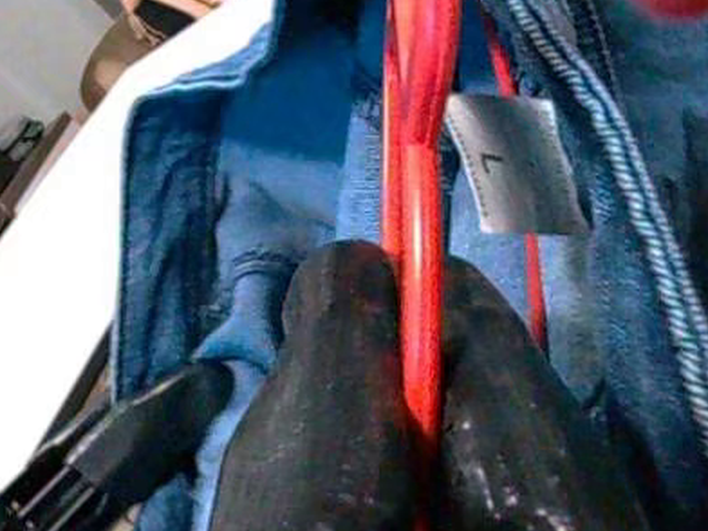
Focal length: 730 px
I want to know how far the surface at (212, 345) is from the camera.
9.2in

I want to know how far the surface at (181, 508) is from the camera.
8.8in

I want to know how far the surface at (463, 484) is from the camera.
2.5in

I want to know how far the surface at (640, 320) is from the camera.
4.5in

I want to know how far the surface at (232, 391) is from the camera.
9.0in

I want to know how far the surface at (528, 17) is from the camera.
4.2in

